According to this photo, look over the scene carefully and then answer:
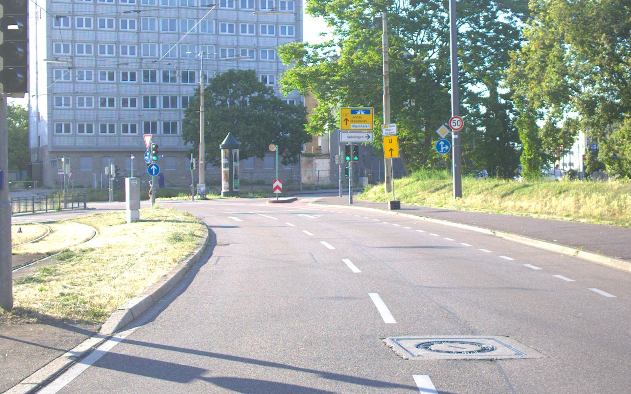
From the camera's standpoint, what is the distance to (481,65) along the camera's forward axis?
75405 millimetres

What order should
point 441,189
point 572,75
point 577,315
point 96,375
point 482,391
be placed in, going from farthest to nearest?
point 441,189 > point 572,75 > point 577,315 > point 96,375 > point 482,391

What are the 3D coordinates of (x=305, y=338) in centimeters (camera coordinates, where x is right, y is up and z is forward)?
(-7, -139, 1082)

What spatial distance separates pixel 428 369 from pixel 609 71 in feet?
132

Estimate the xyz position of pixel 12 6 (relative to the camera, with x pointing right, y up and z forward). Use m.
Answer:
(-3.09, 1.91, 11.54)

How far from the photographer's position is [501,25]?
254 ft

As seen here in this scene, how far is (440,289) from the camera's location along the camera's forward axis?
1542 cm

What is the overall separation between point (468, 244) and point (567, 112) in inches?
997

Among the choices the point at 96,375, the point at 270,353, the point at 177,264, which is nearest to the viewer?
the point at 96,375

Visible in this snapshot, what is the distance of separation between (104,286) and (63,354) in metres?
5.57

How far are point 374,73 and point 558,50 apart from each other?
89.0 feet

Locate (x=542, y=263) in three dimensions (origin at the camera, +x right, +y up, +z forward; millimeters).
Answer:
(3975, -1225, 19554)

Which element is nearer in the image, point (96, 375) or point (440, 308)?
point (96, 375)

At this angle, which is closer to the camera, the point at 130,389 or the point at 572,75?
the point at 130,389

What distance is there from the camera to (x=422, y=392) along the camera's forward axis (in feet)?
26.5

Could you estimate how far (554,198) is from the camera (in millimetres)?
36879

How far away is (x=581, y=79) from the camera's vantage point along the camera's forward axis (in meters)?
51.6

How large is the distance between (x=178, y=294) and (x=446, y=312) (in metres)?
3.99

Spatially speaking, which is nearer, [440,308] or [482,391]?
[482,391]

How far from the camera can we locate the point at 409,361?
9436mm

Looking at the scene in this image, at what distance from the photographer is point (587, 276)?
17265 millimetres

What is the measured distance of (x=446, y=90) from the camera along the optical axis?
7566 cm

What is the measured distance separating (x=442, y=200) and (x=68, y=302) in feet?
122
